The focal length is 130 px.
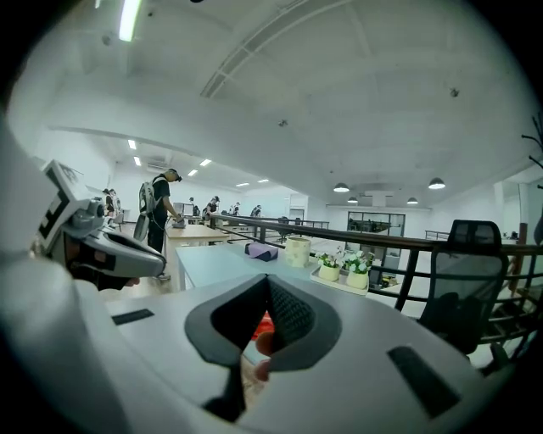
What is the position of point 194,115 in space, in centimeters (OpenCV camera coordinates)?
(-144.8, -185.0, 185.0)

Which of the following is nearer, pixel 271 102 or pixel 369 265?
pixel 369 265

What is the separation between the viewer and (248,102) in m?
2.24

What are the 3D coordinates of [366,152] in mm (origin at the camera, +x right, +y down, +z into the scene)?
(2890, -1853, 3115)

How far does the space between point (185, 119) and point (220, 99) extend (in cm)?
89.4

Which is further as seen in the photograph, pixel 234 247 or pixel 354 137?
pixel 354 137

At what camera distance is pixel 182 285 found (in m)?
0.87

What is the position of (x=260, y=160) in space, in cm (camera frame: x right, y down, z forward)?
(-28.4, -133.5, 308.8)

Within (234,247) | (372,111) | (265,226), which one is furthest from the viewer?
(372,111)

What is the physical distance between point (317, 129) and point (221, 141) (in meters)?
2.35

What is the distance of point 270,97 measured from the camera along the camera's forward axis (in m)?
2.09

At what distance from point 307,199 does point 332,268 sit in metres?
5.35

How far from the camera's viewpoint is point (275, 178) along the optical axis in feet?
11.76

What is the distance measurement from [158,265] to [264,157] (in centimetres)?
336.9

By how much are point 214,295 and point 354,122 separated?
11.991 ft

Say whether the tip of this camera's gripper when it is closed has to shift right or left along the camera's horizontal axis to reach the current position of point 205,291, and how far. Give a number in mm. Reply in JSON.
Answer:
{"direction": "left", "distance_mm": 33}

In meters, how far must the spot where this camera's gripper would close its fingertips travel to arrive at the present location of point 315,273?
0.72

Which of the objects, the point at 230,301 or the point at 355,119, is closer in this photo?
the point at 230,301

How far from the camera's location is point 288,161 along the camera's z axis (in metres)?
3.67

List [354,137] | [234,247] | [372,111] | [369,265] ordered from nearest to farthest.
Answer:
1. [369,265]
2. [234,247]
3. [372,111]
4. [354,137]

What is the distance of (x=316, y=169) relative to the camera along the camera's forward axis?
182.88 inches

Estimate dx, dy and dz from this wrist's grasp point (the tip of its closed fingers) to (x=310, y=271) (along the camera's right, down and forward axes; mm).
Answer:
(256, 322, 652)

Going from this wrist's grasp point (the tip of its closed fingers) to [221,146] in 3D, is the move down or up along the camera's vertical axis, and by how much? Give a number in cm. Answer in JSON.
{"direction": "up", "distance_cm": 143.6}

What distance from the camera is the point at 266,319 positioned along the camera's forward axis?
300 millimetres

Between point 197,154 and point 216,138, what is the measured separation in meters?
0.52

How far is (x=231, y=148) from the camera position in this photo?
2511 millimetres

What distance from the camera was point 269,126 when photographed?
2.92 meters
